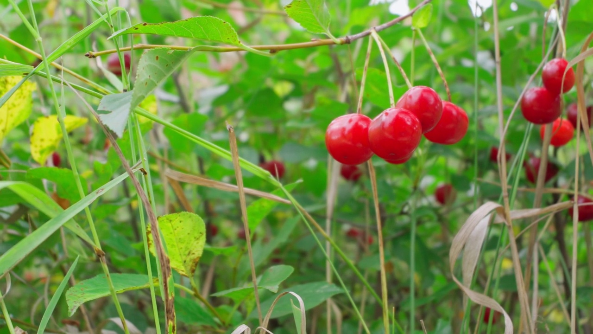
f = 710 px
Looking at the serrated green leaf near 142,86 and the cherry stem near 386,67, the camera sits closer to the serrated green leaf.
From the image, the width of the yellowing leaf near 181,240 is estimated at 2 cm.
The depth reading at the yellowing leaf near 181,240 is 22 cm.
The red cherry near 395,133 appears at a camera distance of 20 cm.
